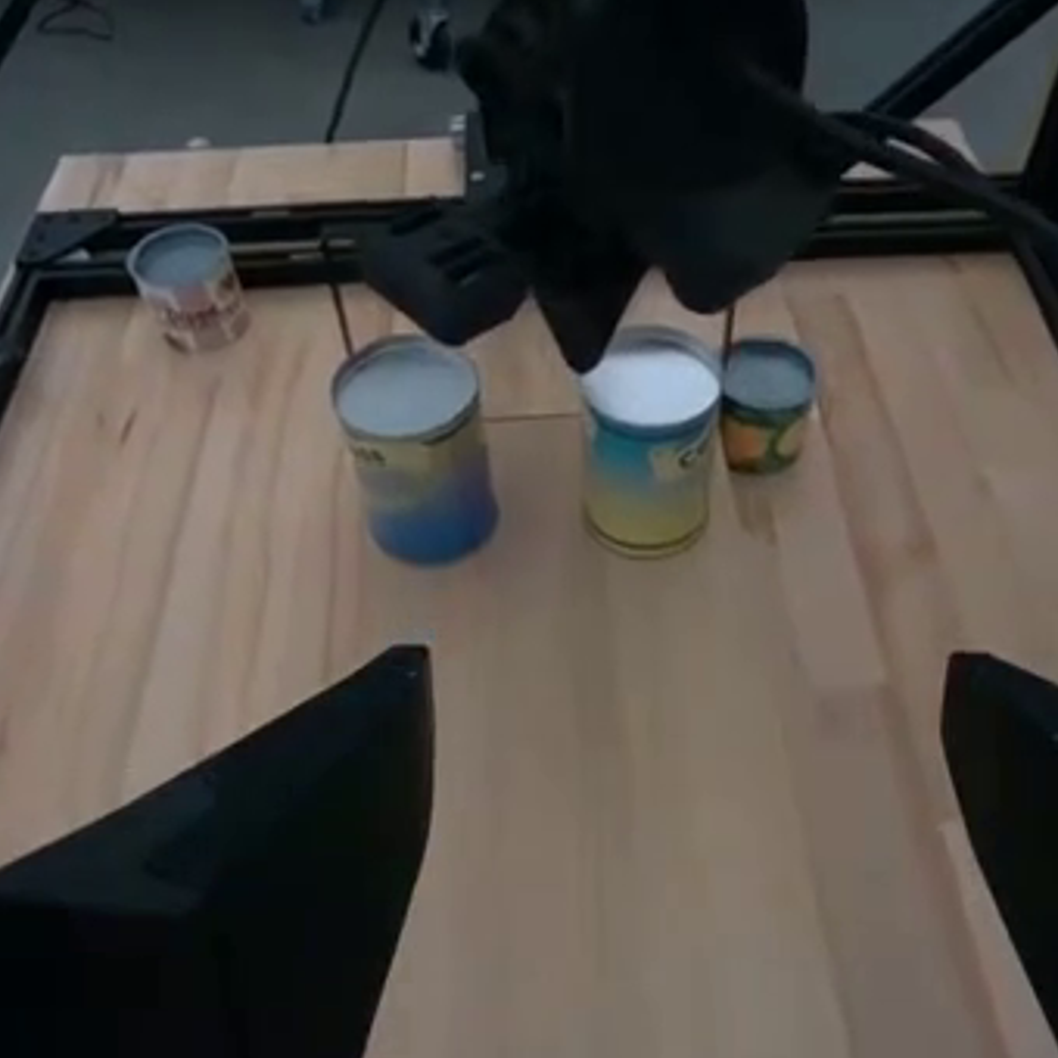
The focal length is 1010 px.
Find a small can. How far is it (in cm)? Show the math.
Position in the image: (185, 269)
Edge pixels: (169, 229), (209, 350)
Size in pixels = √((209 - 169)² + (350 - 229)²) = 127 px
Physical size ≈ 8.6 cm
Distance from the camera = focal length · physical size / size in pixels = 1010 · 8.6 / 127 = 68.4 cm
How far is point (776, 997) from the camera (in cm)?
39.6
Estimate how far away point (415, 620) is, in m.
0.527
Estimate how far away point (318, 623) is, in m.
0.553
